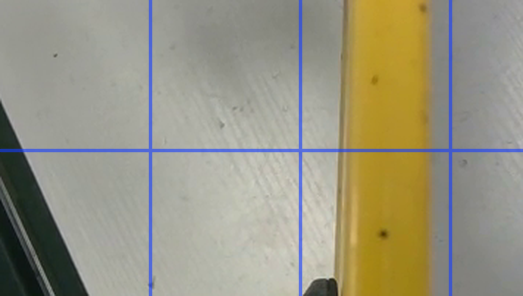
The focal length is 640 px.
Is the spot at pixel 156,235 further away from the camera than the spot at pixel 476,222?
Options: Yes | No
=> Yes
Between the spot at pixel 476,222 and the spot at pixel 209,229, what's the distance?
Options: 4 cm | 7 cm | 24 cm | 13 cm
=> 13 cm
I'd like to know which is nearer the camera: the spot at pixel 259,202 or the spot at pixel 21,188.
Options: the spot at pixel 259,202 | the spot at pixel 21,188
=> the spot at pixel 259,202
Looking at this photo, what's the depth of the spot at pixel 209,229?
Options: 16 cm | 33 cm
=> 33 cm
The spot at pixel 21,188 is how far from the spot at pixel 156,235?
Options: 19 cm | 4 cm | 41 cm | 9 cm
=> 9 cm
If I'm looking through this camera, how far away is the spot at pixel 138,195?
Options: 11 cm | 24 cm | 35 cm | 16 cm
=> 35 cm
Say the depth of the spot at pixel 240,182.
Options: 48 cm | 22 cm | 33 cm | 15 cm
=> 33 cm
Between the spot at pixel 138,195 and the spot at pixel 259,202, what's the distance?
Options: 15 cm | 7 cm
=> 7 cm
